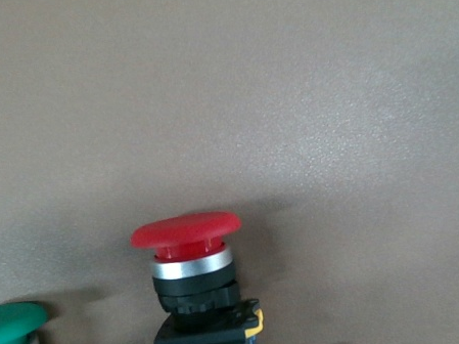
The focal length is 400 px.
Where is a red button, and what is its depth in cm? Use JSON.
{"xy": [187, 238], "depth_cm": 13.6}
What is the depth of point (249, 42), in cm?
15.5
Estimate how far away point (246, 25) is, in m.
0.154
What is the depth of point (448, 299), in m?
0.164
